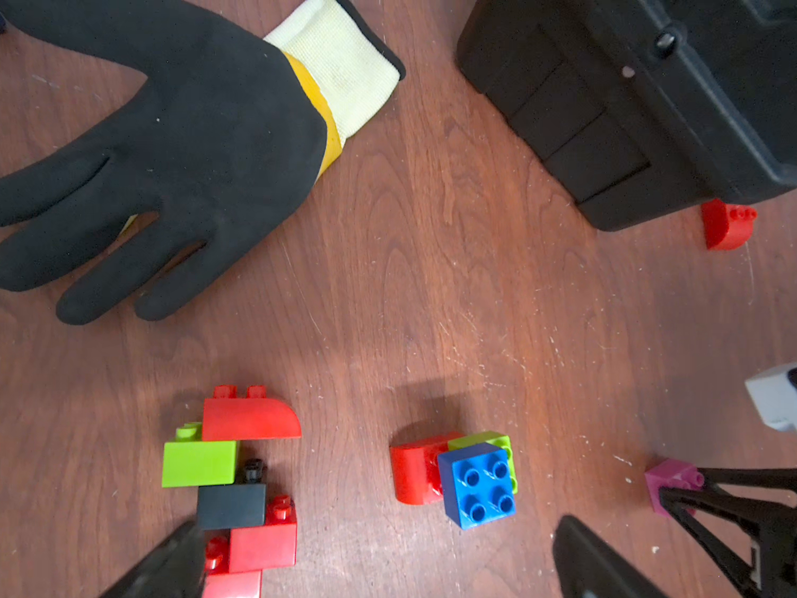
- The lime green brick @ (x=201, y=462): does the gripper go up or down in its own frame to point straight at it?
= down
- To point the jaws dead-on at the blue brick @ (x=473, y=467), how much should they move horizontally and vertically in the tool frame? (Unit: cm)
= 4.6 to the right / 5.3 down
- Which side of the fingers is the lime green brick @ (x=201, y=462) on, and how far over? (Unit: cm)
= 8.6 to the left
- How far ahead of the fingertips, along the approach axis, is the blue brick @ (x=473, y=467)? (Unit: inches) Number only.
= 2.7
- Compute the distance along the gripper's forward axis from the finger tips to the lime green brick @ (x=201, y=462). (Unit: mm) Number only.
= 62
